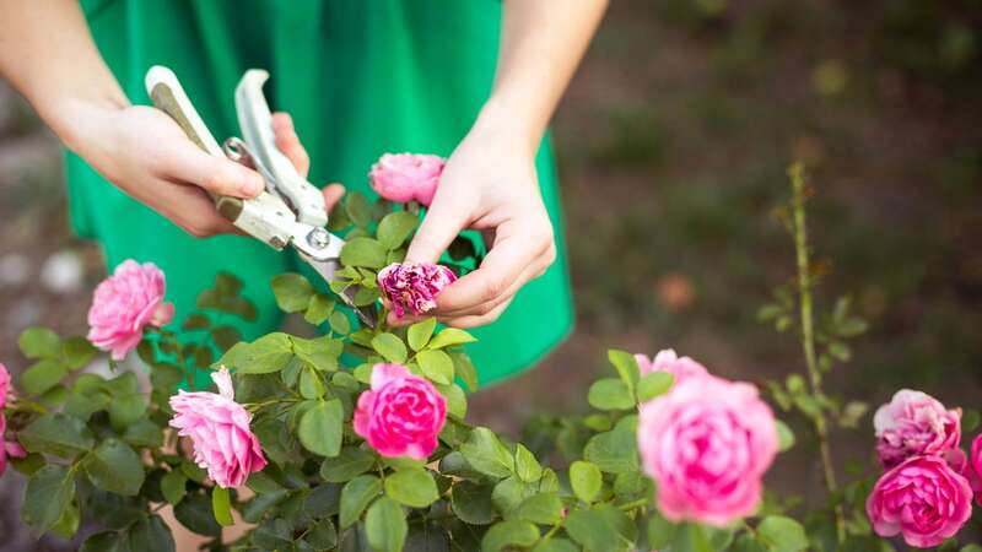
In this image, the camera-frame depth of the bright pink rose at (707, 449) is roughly 0.668m.
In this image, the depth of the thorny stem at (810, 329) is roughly 1.122m.
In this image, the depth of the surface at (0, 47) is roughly 0.985m.
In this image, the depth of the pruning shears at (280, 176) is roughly 0.956m.
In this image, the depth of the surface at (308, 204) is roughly 0.940m.
